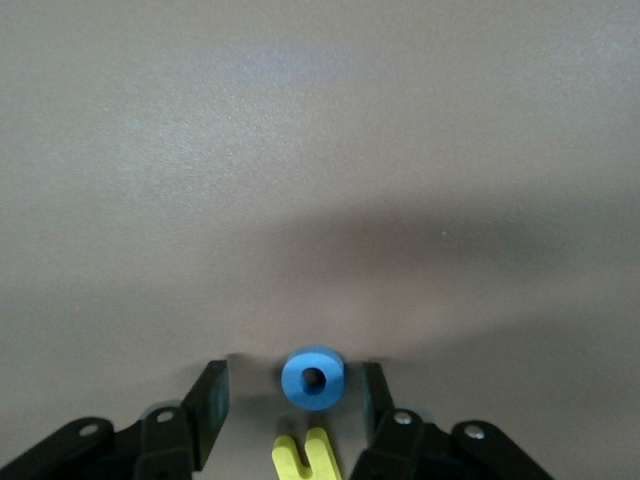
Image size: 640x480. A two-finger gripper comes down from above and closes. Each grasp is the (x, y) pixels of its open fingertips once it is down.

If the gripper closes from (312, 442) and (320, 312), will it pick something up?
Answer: No

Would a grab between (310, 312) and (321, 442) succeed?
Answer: No

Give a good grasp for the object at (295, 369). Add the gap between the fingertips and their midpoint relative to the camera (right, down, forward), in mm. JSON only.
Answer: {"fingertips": [[258, 362], [371, 385]], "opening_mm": 47, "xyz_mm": [-3, 54, 158]}

